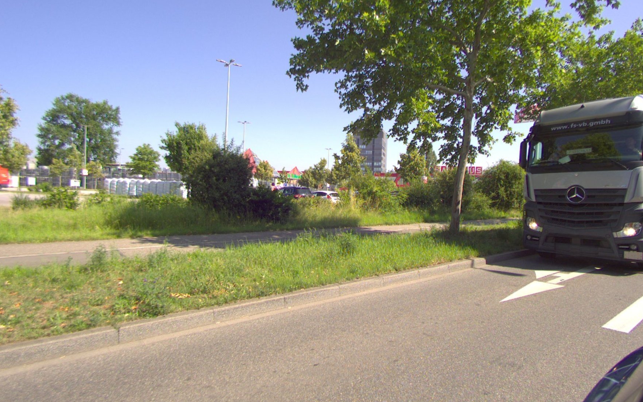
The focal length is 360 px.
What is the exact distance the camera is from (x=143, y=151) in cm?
5610

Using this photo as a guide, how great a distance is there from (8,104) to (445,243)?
1868 cm

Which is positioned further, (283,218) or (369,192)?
(369,192)

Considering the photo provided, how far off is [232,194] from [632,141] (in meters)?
12.5

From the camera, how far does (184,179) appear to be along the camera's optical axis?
603 inches

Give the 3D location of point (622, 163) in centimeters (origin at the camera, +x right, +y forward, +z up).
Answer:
(624, 751, 74)

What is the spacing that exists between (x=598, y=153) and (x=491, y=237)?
421 cm

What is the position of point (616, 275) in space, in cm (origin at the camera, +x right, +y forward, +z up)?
(591, 731, -143)

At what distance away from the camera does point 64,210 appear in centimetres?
1223

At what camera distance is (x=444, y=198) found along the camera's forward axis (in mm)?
22048

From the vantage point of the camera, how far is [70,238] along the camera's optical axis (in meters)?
10.1

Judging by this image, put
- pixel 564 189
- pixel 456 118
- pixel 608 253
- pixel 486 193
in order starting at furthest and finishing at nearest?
pixel 486 193, pixel 456 118, pixel 564 189, pixel 608 253

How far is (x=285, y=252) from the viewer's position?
770 cm

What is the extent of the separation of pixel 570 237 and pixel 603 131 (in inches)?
118

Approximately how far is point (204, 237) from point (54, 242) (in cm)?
384

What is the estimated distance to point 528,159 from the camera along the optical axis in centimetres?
937

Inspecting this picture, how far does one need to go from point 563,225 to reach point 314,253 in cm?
568

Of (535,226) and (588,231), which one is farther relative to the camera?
(535,226)

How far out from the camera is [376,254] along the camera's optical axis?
7.48 meters

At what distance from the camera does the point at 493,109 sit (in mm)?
12061

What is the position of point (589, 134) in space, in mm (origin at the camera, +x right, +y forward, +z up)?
(6998, 9488, 1660)

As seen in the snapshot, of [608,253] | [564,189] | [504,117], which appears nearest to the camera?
[608,253]

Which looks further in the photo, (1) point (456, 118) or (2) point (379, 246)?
(1) point (456, 118)
